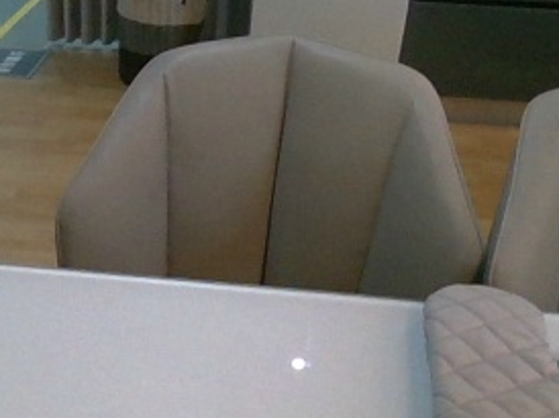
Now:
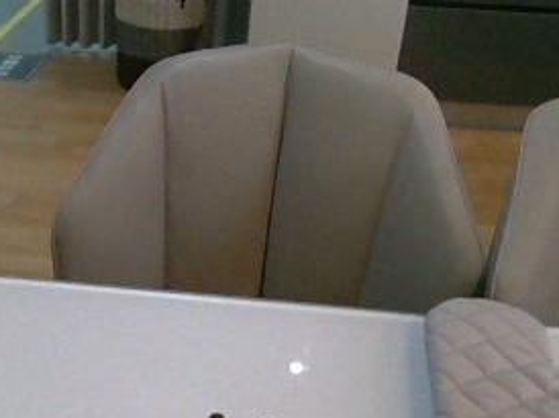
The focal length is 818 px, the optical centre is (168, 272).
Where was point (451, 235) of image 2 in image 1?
[450, 224]
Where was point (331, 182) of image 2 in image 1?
[332, 172]
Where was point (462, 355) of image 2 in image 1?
[460, 340]
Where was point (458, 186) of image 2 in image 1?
[457, 175]
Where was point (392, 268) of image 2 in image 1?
[392, 256]
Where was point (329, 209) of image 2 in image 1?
[330, 198]
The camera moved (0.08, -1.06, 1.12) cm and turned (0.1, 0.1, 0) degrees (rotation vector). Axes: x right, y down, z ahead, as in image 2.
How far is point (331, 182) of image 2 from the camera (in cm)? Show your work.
In image 1: (332, 172)
Lens distortion: small
Corrected for the turn = (332, 172) rotated by (-0.1, -0.1, 0) degrees = (330, 173)
Shift in y = 173 - 182 = -9 px, too small to triangulate
Estimated depth ≈ 87.7 cm
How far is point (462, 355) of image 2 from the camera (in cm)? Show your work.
In image 1: (460, 340)
Lens distortion: small
Corrected for the turn = (460, 340) rotated by (-0.1, -0.1, 0) degrees = (458, 341)
Shift in y = 341 - 355 = -14 px
Pixels from centre = 341 - 272 = 69 px
Depth = (focal length × move down - pixels from centre × move ahead) / shift = (818 × (-1.06) - 69 × 1.12) / (-14) = (-867.08 - 77.28) / (-14) = -944.36 / (-14) = 67.5 cm
